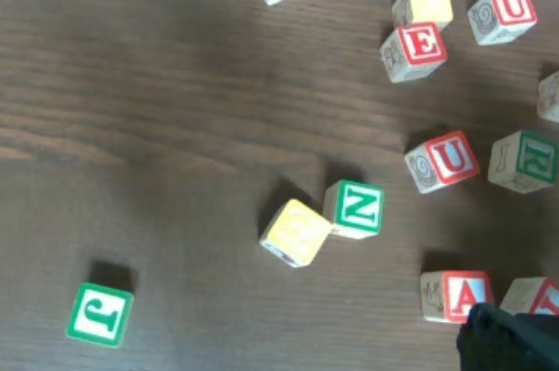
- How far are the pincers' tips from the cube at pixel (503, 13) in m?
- ~0.365 m
